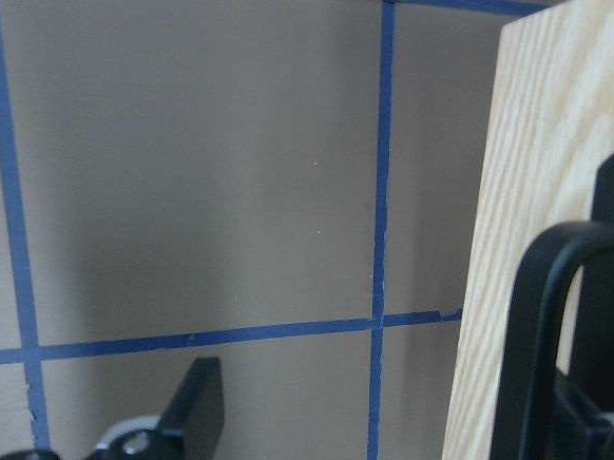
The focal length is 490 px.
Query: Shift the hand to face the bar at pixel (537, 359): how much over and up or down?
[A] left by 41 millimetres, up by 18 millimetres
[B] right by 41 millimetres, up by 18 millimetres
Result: [B]
